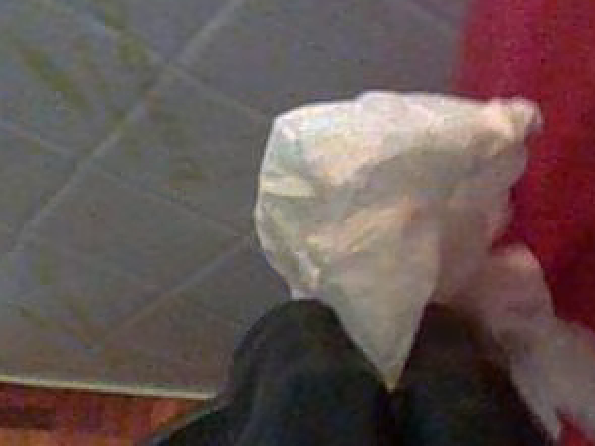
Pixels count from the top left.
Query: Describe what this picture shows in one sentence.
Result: A crumpled, whitish, thin material is at the tips of a black gripper, above a grey surface with a grid of lines and beside something red.
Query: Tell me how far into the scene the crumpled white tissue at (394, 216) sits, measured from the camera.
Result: 79 mm
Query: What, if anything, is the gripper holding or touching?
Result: A crumpled, whitish, tissue-like material
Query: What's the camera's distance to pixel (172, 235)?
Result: 523 mm
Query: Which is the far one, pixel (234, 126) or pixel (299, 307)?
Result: pixel (234, 126)
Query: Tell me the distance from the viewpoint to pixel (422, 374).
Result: 69 mm
